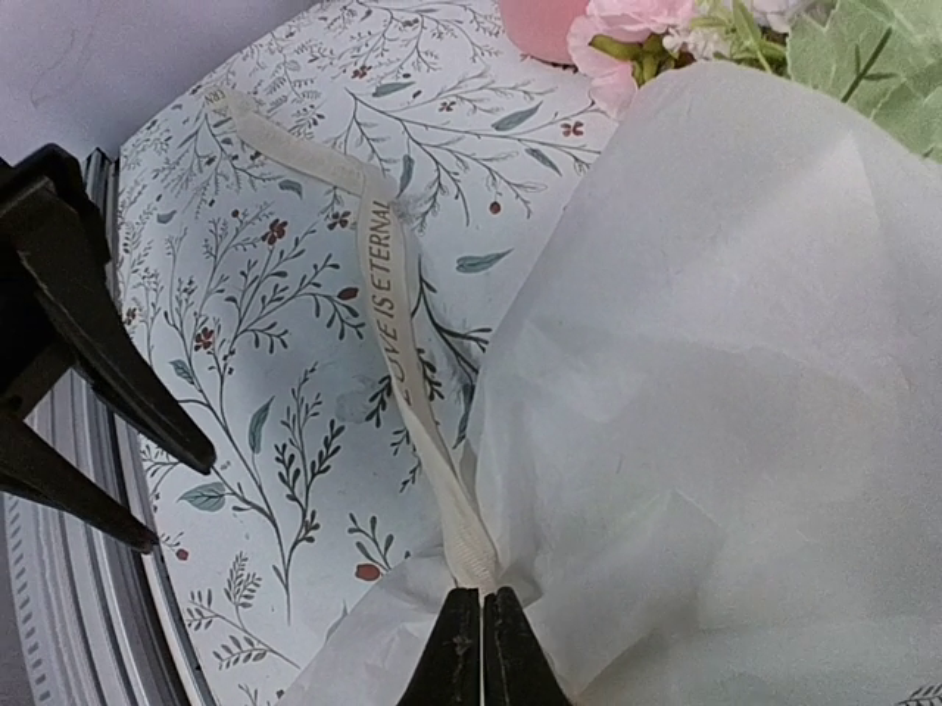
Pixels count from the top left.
the pink vase at (537,22) is the destination; in depth from the camera, the paper at (704,434) goes farther
Since the paper at (704,434) won't move, the pink vase at (537,22) must go to the right in the image to meet it.
Toward the paper at (704,434), the pink vase at (537,22) must move in the image in this vertical direction: down.
